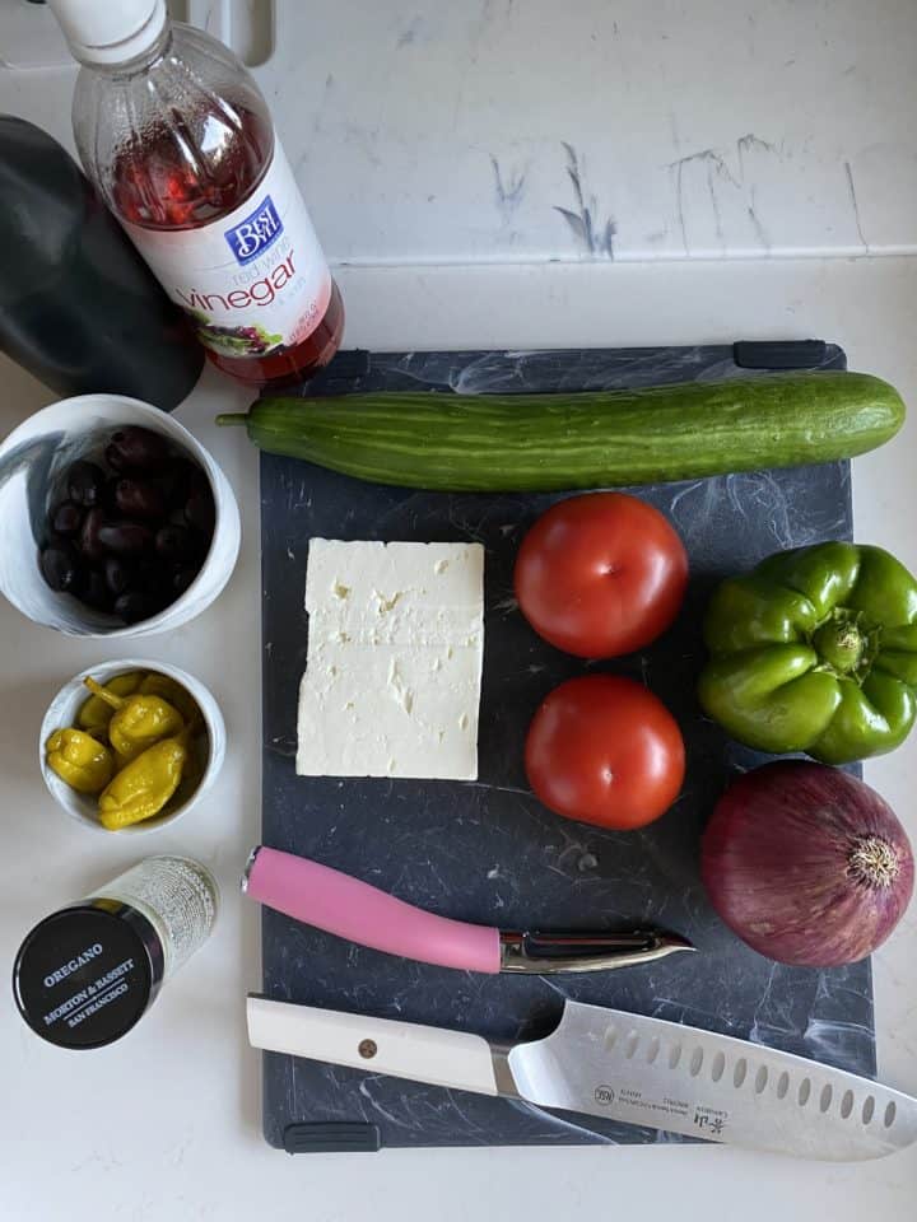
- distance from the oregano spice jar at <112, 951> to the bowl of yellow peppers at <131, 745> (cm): 8.8
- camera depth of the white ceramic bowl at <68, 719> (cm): 61.1
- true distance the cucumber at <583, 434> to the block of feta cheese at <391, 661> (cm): 13.1
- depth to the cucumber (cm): 62.0
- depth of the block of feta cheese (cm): 62.8
